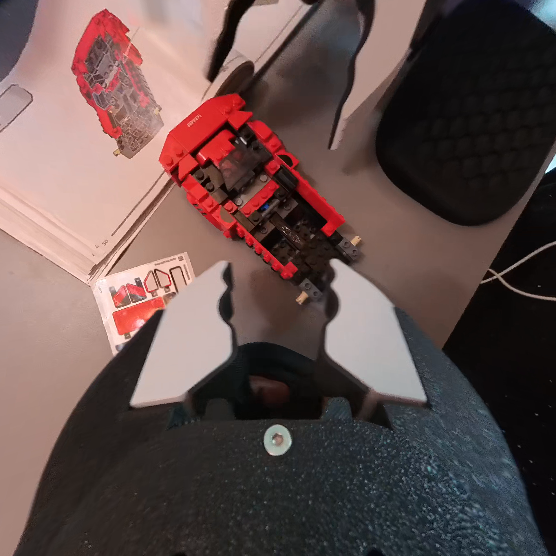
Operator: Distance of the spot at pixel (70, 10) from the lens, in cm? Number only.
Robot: 14.9
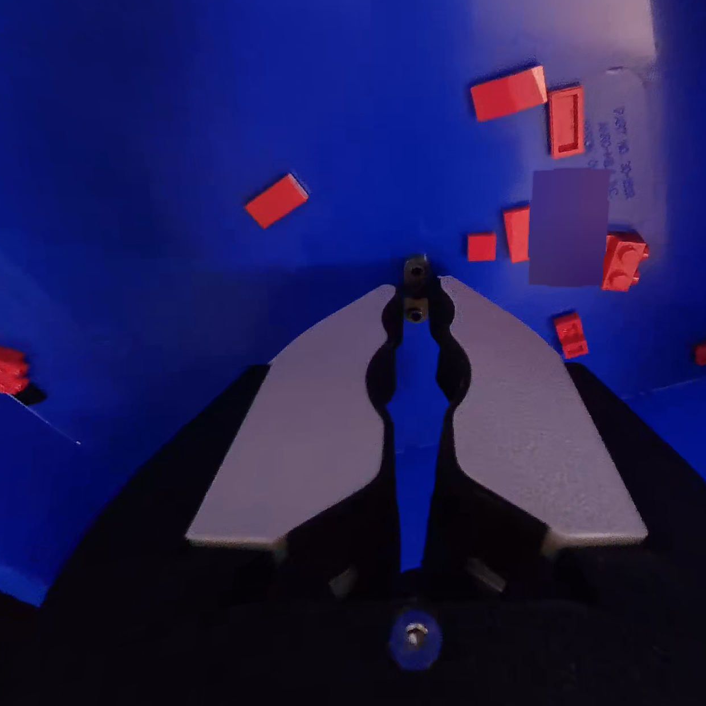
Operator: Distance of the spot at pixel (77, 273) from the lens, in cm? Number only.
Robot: 15.6
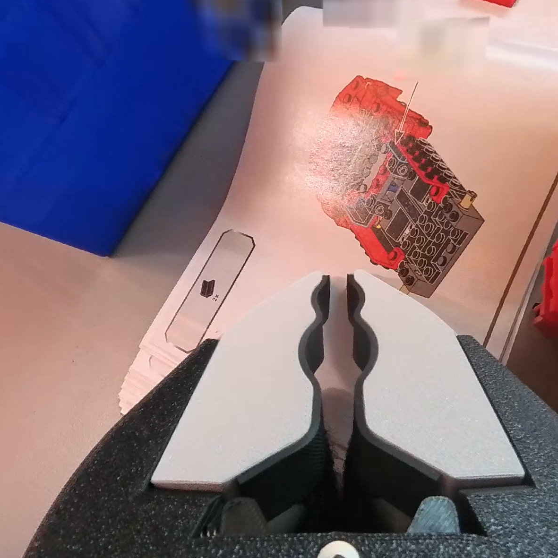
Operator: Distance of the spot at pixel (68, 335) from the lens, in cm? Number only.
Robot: 18.4
